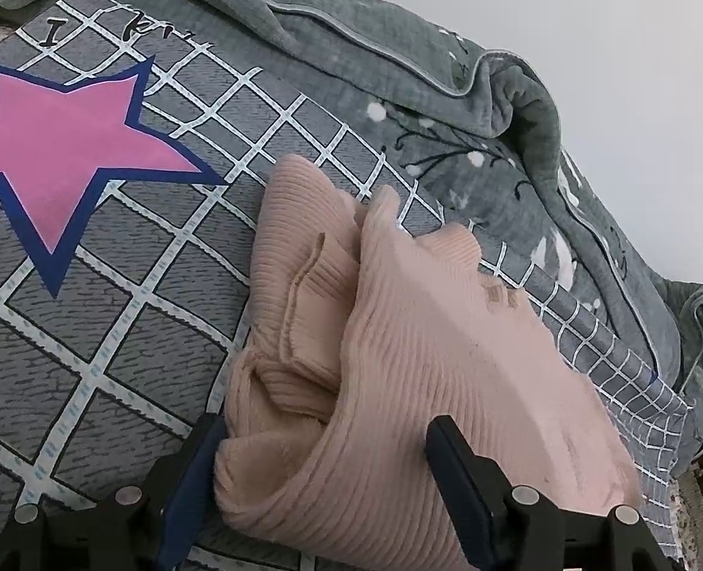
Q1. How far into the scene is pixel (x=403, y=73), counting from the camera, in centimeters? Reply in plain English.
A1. Close to 32.4 cm.

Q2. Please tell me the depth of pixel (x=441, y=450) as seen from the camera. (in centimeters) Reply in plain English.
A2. Around 9.6 cm.

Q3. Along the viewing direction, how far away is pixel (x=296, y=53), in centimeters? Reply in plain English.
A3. 28.5 cm, roughly.

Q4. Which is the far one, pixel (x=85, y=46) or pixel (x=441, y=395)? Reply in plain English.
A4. The more distant is pixel (x=85, y=46).

